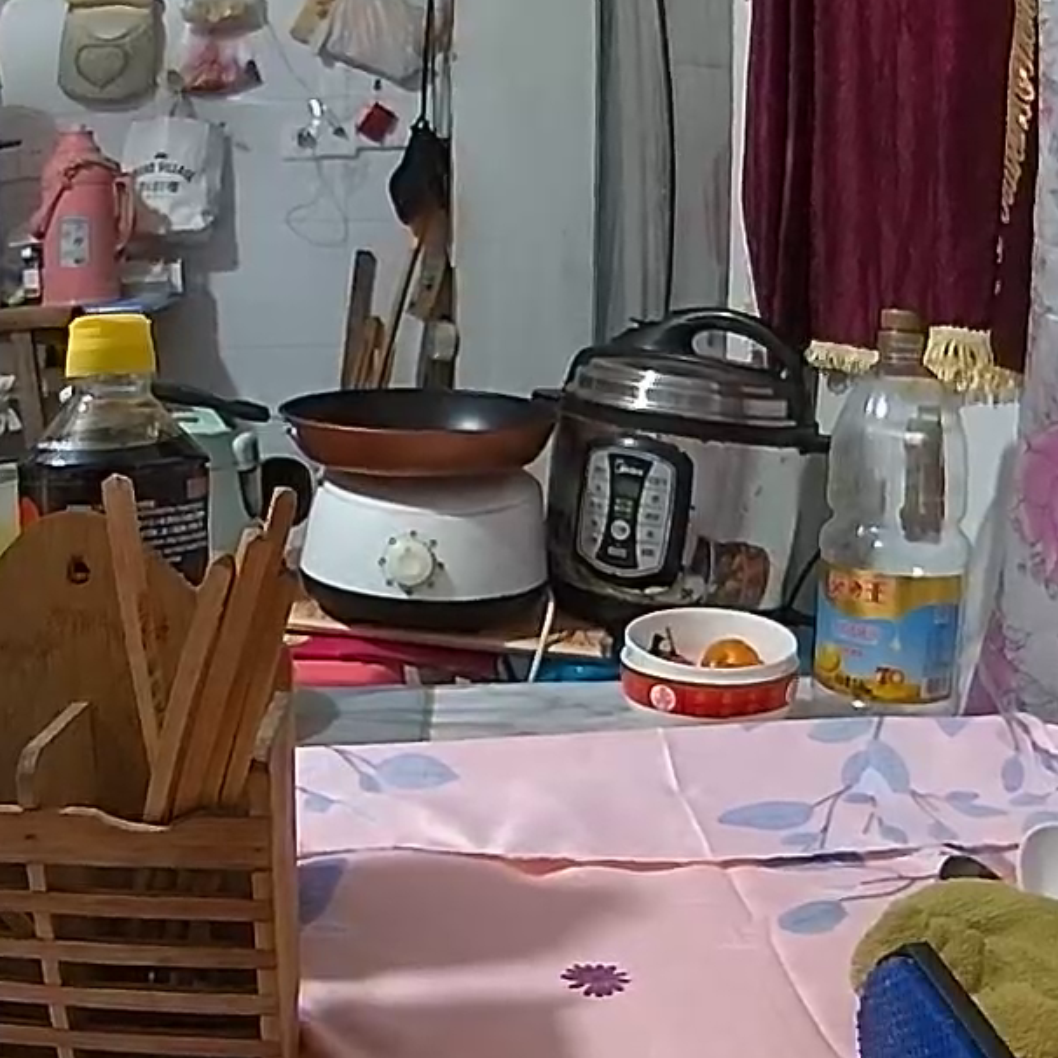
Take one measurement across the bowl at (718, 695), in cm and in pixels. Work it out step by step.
Physical size ≈ 11.6 cm
Opposite edges: (620, 663), (798, 663)
Apparent size = 798 - 620 = 178 px
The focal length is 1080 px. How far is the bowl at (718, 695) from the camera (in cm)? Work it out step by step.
Depth = focal length × physical size / apparent size = 1080 × 11.6 / 178 = 70.4 cm
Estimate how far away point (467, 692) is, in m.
0.816
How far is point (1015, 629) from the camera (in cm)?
67.1
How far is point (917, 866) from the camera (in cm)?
49.3
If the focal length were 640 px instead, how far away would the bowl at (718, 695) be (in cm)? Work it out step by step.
Depth = focal length × physical size / apparent size = 640 × 11.6 / 178 = 41.7 cm
